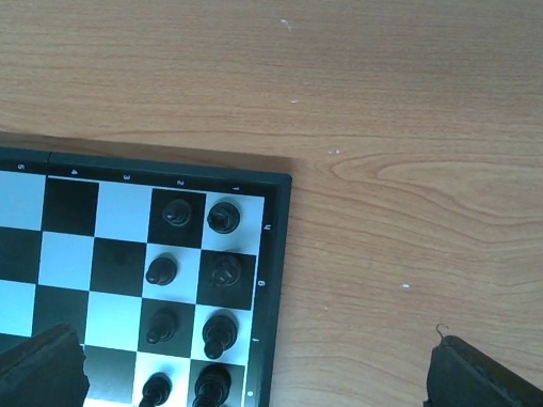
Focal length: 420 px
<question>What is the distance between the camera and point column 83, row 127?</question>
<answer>Looking through the camera, point column 83, row 127 is about 25.4 centimetres away.</answer>
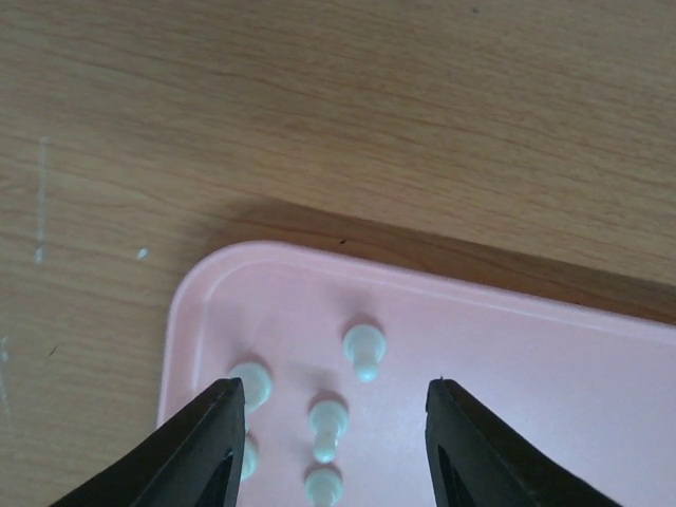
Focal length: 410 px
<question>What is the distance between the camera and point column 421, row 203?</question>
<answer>Looking through the camera, point column 421, row 203 is about 14.5 centimetres away.</answer>
